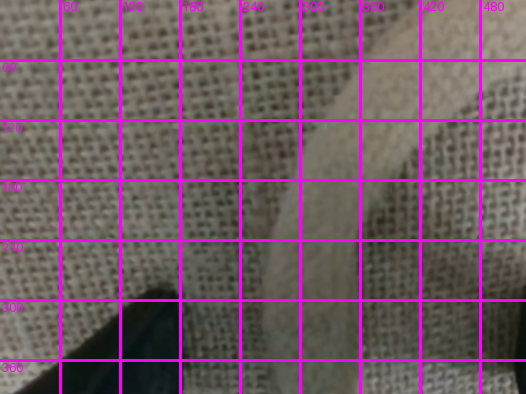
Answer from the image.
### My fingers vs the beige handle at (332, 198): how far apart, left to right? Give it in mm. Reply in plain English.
The side-to-side move that centers the gripper on the beige handle at (332, 198) is 4 millimetres to the left.

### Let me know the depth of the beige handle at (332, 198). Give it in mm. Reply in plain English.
The distance from the camera to the beige handle at (332, 198) is 105 millimetres.

